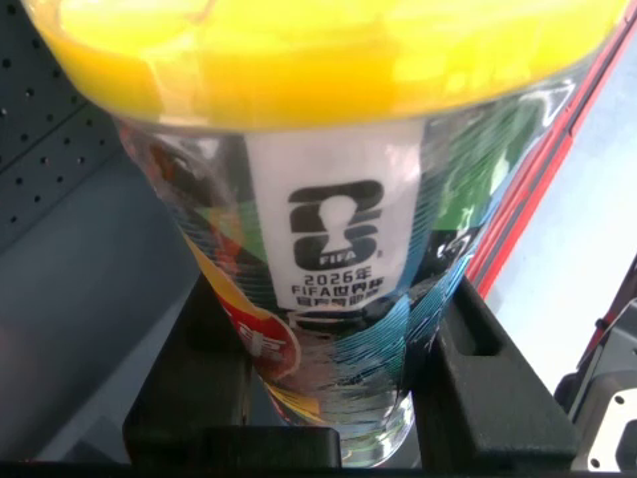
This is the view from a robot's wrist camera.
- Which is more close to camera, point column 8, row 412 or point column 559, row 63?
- Point column 559, row 63
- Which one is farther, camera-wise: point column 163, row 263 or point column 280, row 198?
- Point column 163, row 263
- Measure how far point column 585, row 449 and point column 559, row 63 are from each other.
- ~39.2 cm
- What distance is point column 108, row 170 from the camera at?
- ~37.2 cm
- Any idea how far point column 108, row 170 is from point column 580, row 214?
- ~151.7 cm
